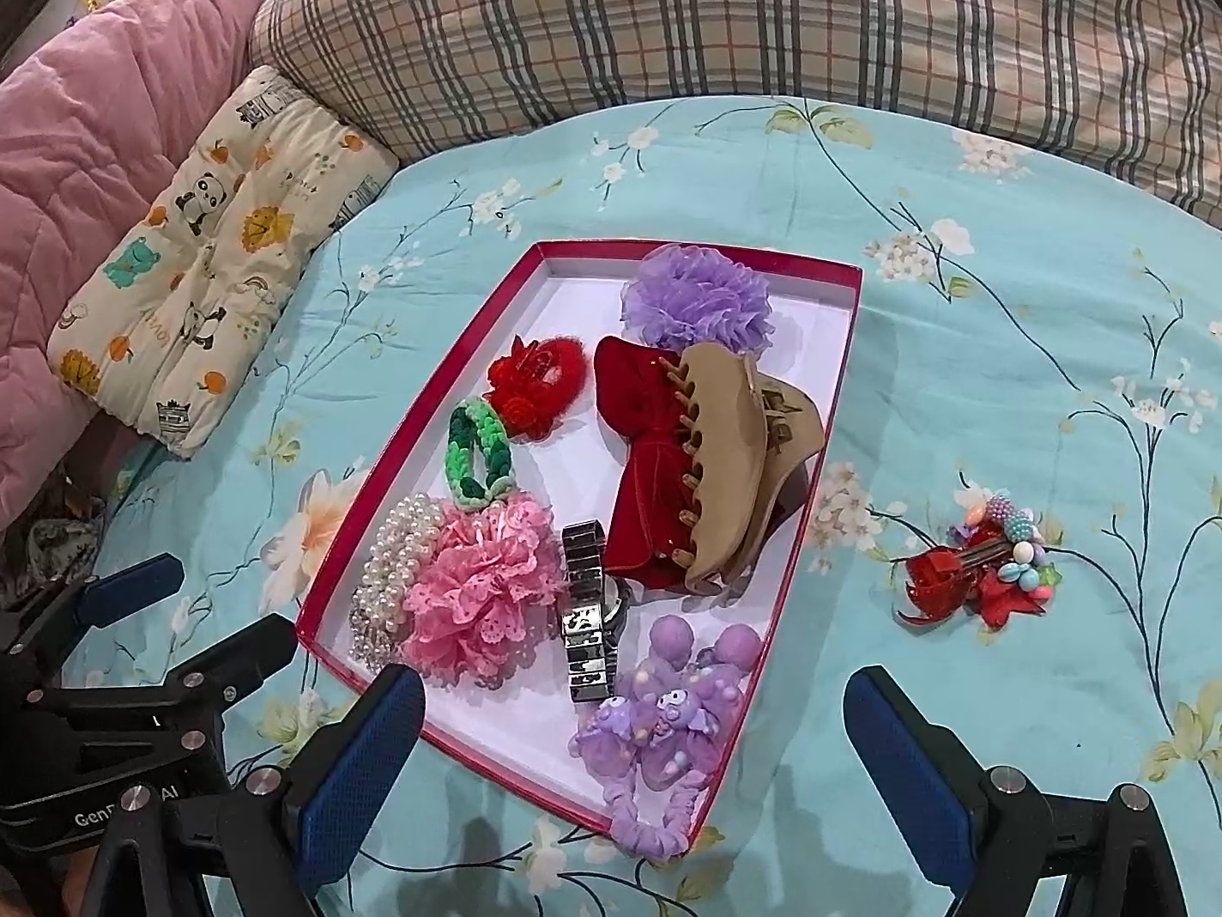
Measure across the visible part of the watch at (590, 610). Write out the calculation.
Real size ≈ 2.5 cm
Edges: (565, 610), (626, 612)
Apparent size = √((626 - 565)² + (612 - 610)²) = 61 px
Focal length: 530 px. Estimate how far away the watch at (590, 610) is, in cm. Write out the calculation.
Distance from the camera = focal length · real size / apparent size = 530 · 2.5 / 61 = 21.7 cm
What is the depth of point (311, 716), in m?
0.220
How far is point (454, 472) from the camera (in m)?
0.248
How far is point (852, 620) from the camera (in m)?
0.196
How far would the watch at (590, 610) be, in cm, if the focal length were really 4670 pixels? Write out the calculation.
Distance from the camera = focal length · real size / apparent size = 4670 · 2.5 / 61 = 191.4 cm
